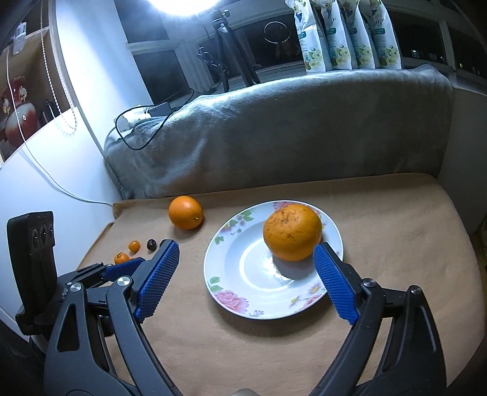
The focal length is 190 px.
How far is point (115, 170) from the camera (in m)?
0.48
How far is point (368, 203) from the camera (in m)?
0.25
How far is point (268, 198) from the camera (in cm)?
33.5
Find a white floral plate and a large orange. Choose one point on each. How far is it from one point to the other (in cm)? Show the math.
White floral plate: at (254, 285), depth: about 21.9 cm
Large orange: at (293, 230), depth: about 20.1 cm
Gap across the image: about 8.7 cm
Depth gap = 21.9 - 20.1 = 1.8 cm
Straight-line distance = sqrt(gap across the image^2 + depth gap^2) = sqrt(8.7^2 + 1.8^2) = 8.9 cm
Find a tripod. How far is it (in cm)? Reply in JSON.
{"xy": [227, 40], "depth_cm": 29.4}
